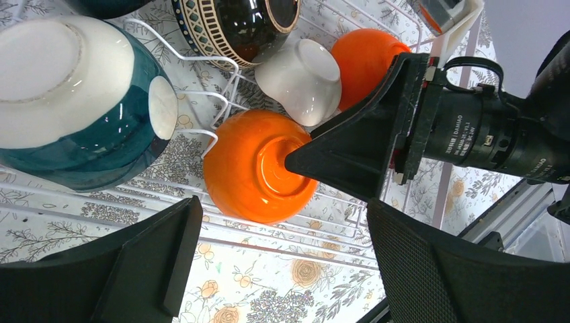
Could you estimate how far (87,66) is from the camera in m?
0.151

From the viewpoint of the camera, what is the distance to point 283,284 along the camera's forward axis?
33.7cm

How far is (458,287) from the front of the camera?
0.223ft

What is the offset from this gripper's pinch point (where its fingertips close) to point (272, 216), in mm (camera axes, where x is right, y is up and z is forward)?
(-10, -26, 101)

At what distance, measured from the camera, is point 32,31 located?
153mm

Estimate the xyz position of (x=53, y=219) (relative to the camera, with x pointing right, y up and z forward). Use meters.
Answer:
(-0.198, -0.046, 0.243)

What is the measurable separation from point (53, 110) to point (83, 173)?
0.039m

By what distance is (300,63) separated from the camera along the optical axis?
259 millimetres

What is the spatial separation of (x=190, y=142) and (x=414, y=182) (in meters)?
0.323

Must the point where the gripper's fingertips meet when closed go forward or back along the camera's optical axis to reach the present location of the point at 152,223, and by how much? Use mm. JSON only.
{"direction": "back", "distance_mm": 44}

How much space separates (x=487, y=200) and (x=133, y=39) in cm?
57.9

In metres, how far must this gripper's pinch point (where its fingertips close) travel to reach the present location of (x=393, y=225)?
0.059

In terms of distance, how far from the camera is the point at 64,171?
6.31 inches

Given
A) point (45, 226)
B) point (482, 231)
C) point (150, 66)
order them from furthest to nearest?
point (482, 231) > point (45, 226) > point (150, 66)

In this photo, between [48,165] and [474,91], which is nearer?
[48,165]

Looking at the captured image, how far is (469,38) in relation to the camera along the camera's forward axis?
19.00 inches

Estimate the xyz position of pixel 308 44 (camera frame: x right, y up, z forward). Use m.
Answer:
(0.021, 0.114, 0.275)

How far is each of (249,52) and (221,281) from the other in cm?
23.0

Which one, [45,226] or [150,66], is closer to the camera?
[150,66]

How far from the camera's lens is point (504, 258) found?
7.1cm

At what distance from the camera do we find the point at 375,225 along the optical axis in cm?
13.3

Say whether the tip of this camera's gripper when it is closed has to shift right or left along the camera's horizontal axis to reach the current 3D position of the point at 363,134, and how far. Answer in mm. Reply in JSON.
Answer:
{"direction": "right", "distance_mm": 57}

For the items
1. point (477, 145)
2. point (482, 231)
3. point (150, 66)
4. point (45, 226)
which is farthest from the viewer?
point (482, 231)

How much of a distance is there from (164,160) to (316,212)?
184mm

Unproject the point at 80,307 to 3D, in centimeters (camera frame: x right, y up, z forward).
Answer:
(-4.6, -3.2, 6.4)

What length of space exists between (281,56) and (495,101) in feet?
0.556
